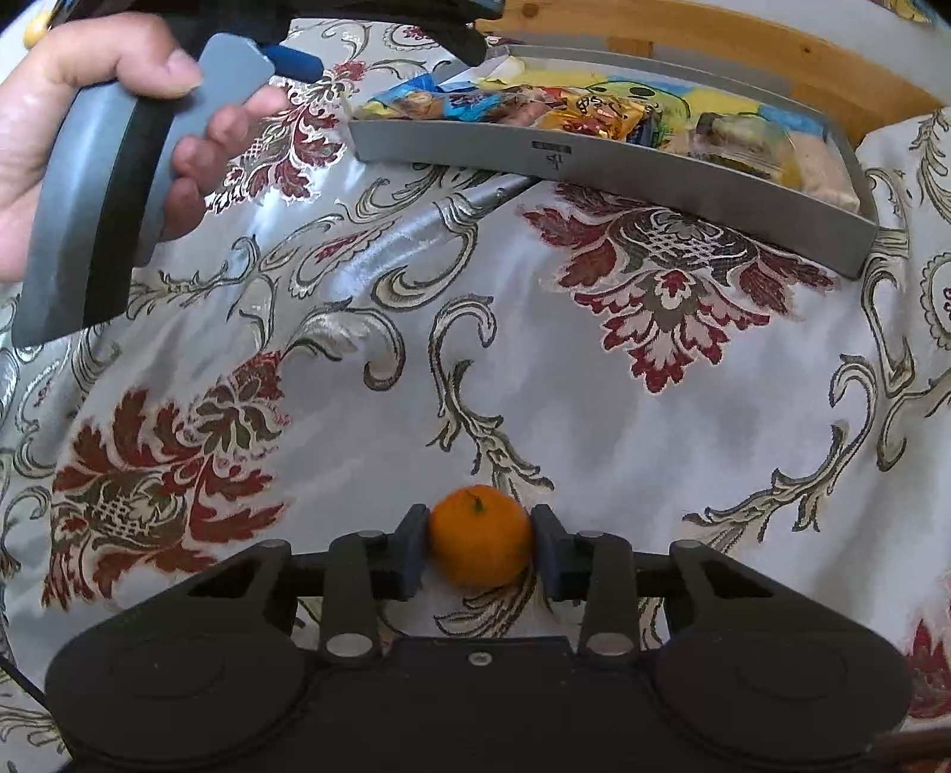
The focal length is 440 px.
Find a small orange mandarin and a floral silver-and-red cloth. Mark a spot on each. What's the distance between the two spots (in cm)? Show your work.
Small orange mandarin: pixel (480, 533), depth ≈ 11.9 cm
Floral silver-and-red cloth: pixel (361, 342), depth ≈ 21.0 cm
Difference in the image plane ≈ 8.9 cm
Depth difference = 21.0 − 11.9 = 9.1 cm
Distance = √(difference in the image plane² + depth difference²) = √(8.9² + 9.1²) = 12.7 cm
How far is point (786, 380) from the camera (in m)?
0.15
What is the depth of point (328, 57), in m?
0.31
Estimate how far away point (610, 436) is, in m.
0.17
